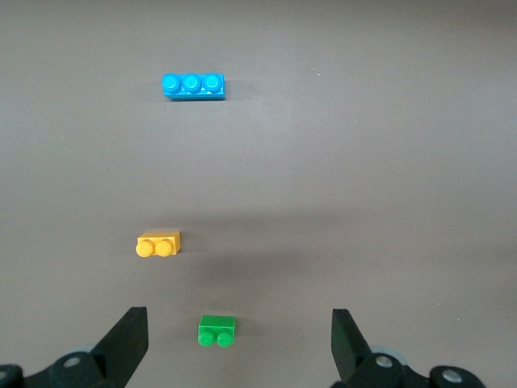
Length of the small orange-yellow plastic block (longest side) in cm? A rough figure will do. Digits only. 7
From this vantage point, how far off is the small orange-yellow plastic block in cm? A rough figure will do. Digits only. 51
